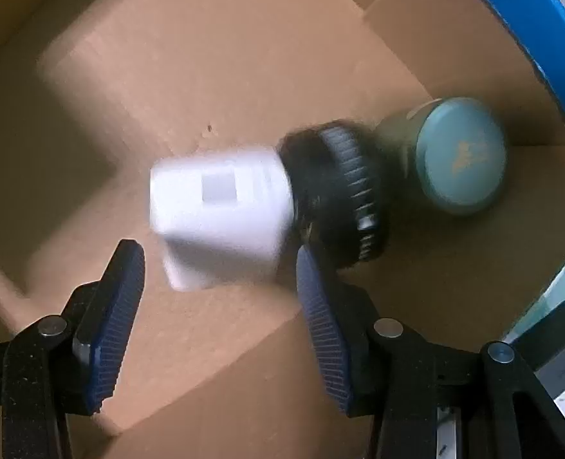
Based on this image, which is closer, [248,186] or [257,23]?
[248,186]

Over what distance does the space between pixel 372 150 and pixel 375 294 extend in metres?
0.059

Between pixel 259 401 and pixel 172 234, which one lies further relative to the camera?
pixel 259 401

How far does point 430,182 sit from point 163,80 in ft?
0.427

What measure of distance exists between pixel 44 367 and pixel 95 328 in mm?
15

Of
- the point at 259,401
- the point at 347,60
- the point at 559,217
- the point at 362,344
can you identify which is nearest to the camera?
the point at 362,344

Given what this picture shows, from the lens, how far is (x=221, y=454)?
139 mm

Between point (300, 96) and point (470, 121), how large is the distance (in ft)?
0.280

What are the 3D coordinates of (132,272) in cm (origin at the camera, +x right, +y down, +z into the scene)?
(-4.0, 1.3, 10.2)

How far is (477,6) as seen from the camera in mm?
105

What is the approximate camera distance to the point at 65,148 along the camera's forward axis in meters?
0.177

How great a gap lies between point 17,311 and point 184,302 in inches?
4.06

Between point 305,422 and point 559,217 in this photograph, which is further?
point 305,422

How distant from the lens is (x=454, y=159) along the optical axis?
13.0 centimetres

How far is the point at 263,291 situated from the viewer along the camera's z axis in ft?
0.656

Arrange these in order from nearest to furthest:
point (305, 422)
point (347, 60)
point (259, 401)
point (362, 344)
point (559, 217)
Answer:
point (362, 344) < point (559, 217) < point (305, 422) < point (259, 401) < point (347, 60)

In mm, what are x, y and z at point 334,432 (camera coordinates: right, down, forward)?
(18, 64, 112)

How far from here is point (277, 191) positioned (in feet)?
0.439

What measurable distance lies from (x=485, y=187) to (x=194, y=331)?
0.503ft

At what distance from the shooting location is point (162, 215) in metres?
0.129

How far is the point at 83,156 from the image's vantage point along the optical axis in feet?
0.586

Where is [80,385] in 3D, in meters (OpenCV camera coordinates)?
(-0.036, 0.031, 0.064)

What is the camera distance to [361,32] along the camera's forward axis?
0.587 ft
